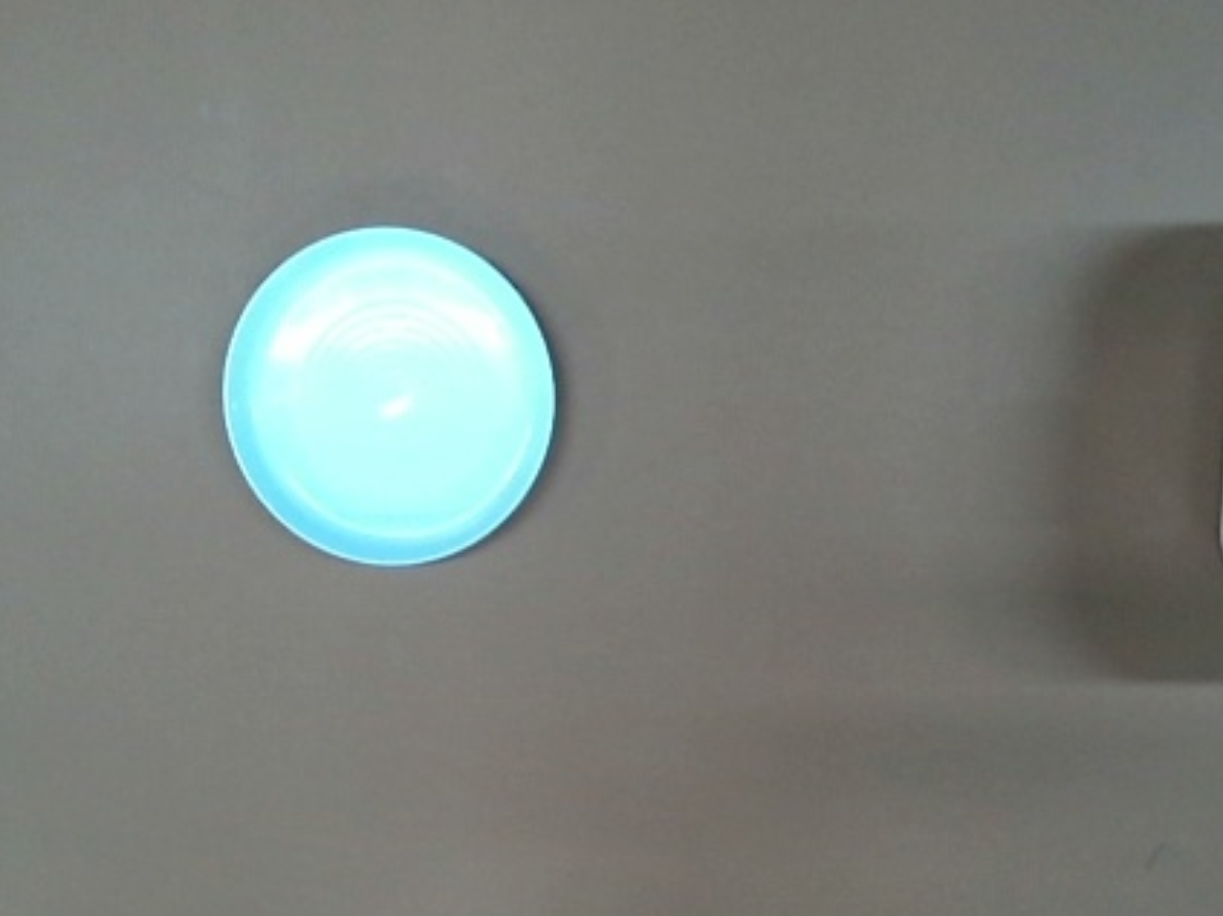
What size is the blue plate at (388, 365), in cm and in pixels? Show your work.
True size ≈ 18.5 cm
Opposite edges: (388, 229), (388, 564)
Apparent size = 564 − 229 = 335 px
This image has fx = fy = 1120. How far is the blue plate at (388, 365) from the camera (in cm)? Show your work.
Depth = focal length × true size ÷ apparent size = 1120 × 18.5 ÷ 335 = 61.9 cm
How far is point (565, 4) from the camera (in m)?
0.604
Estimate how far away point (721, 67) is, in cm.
60.7
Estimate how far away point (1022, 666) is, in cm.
65.5
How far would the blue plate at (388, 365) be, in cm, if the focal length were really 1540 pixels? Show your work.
Depth = focal length × true size ÷ apparent size = 1540 × 18.5 ÷ 335 = 85.0 cm
